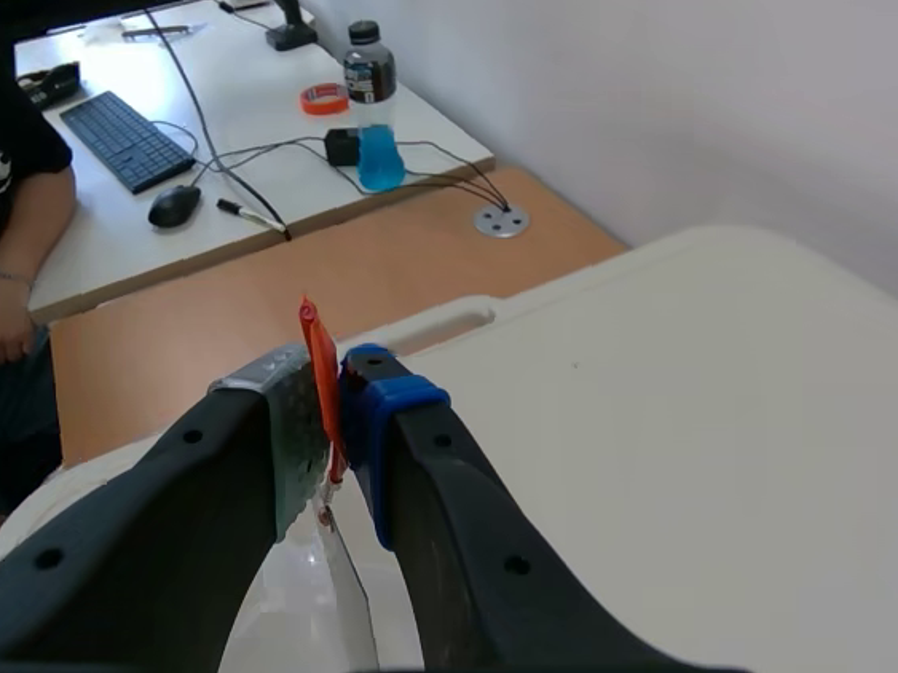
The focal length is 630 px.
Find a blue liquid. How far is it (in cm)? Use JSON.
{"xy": [382, 169], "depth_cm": 91.9}
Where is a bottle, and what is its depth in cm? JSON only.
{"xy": [372, 77], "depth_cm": 80.7}
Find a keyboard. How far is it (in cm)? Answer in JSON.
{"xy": [141, 157], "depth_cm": 103.8}
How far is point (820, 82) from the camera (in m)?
0.50
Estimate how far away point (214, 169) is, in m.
1.01
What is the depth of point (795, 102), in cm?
52.6
